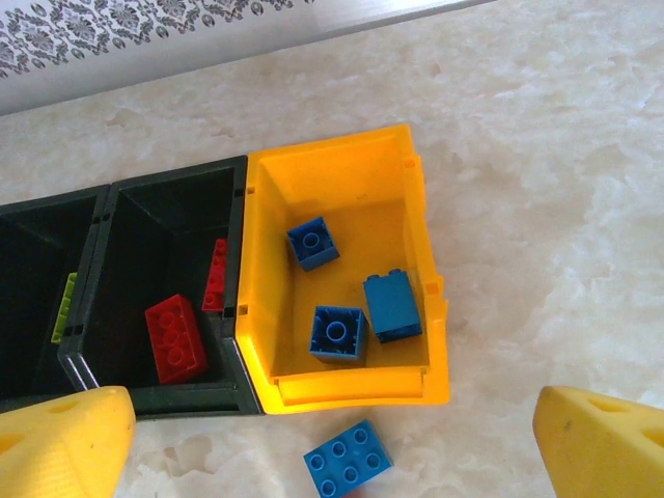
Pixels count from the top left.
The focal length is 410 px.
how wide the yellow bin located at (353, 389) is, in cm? approximately 12.0 centimeters
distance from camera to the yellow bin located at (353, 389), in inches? approximately 10.0 inches
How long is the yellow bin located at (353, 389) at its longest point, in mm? approximately 182 millimeters
